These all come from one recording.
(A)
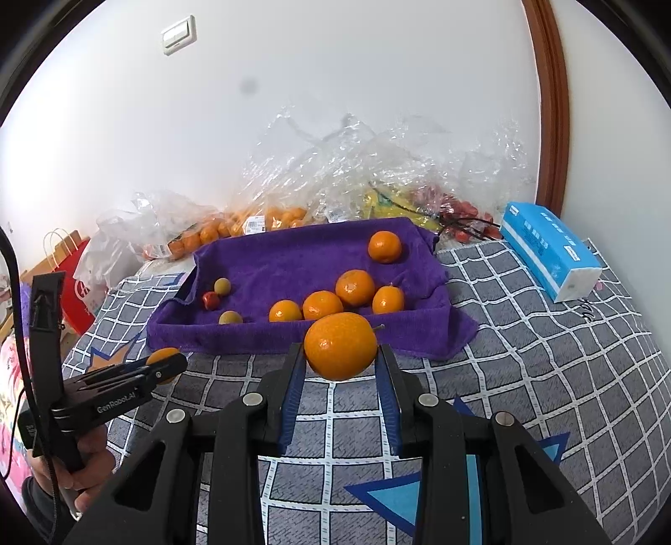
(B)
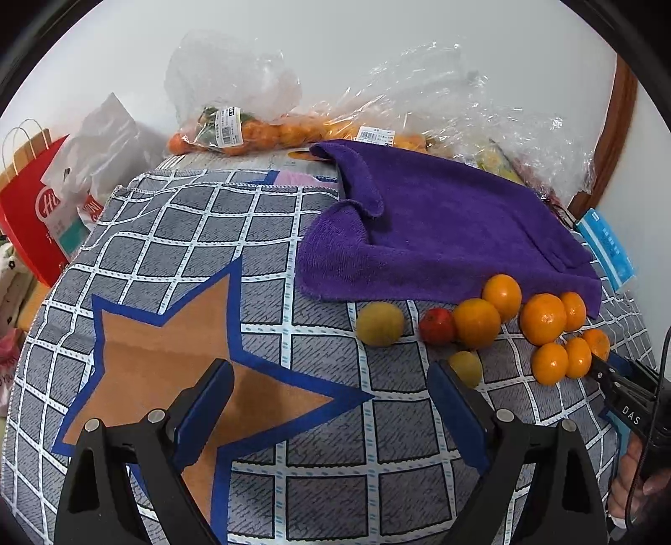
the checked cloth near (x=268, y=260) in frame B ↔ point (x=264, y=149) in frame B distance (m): 0.232
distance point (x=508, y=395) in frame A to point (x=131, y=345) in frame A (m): 0.449
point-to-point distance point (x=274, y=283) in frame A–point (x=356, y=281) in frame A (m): 0.125
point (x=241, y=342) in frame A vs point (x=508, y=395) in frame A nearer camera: point (x=508, y=395) in frame A
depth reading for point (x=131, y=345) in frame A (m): 0.271
